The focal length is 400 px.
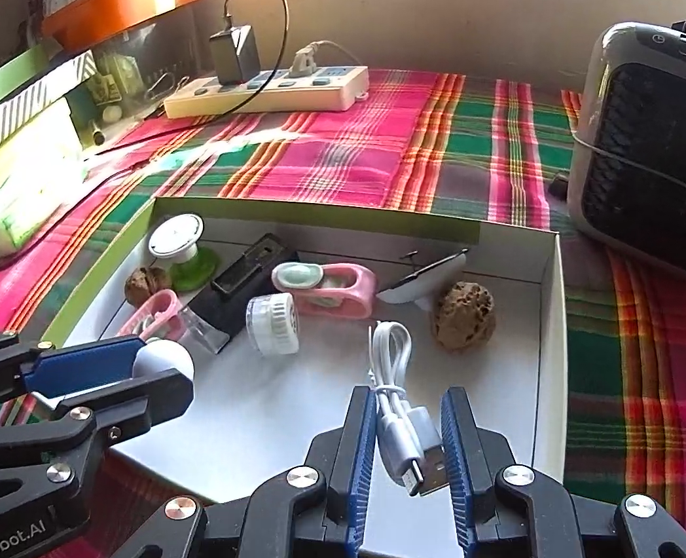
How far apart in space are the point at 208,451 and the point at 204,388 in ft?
0.11

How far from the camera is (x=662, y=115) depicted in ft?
0.44

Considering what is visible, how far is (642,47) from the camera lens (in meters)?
0.12

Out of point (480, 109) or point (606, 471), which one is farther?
point (480, 109)

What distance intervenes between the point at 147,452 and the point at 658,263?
11.10 inches

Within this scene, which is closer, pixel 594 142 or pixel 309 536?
pixel 309 536

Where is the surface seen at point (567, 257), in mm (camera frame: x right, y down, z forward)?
(126, -13, 202)

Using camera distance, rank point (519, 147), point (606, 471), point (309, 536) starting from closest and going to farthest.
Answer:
point (309, 536) < point (606, 471) < point (519, 147)

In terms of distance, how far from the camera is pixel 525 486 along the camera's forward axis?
6.9 centimetres

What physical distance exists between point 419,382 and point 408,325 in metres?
0.03

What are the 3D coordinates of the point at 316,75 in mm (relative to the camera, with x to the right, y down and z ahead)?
(-35, -218, 397)

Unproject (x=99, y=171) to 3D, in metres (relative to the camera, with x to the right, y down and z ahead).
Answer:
(-0.281, -0.122, 0.389)

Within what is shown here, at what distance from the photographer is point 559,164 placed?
0.27 meters

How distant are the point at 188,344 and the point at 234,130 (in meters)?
0.27

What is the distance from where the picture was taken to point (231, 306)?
18.9 cm

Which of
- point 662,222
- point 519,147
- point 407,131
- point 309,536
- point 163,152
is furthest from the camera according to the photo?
point 163,152

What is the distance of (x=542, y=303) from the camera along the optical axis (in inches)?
6.93

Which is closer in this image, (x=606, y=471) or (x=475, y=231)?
(x=606, y=471)

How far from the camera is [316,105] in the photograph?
0.38 meters

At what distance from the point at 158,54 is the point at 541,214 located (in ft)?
1.97

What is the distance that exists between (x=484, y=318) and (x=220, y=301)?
0.12m

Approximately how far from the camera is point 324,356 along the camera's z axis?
0.600ft

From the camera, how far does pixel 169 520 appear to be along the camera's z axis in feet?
0.21
